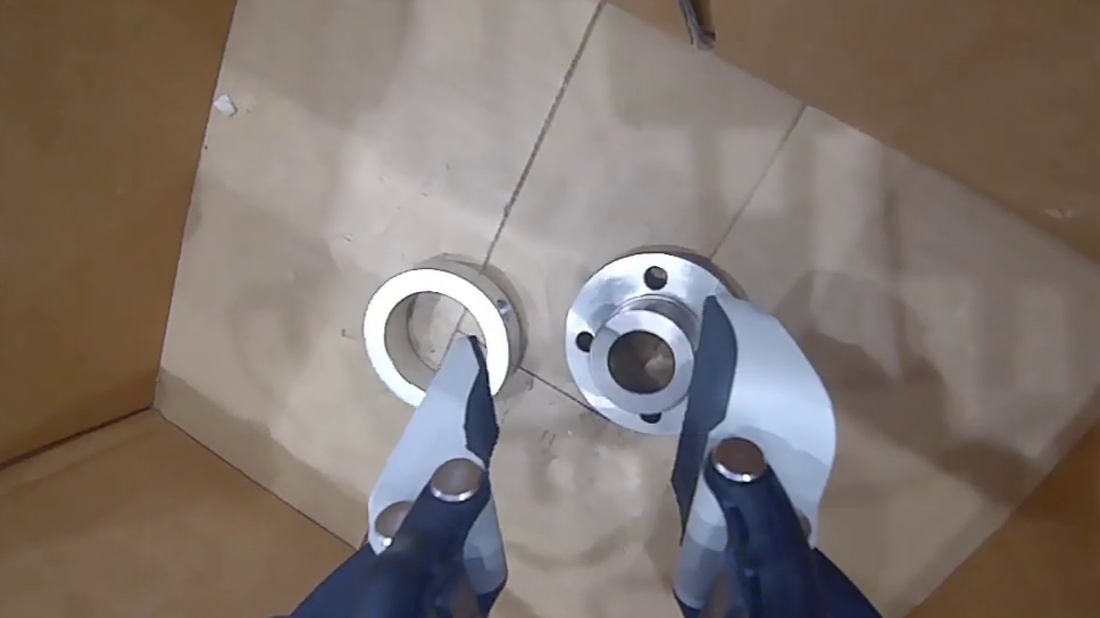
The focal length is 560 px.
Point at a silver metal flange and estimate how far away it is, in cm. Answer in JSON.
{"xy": [635, 316], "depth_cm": 15.9}
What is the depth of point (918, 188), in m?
0.145
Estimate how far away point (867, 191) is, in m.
0.149
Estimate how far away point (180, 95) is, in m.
0.178
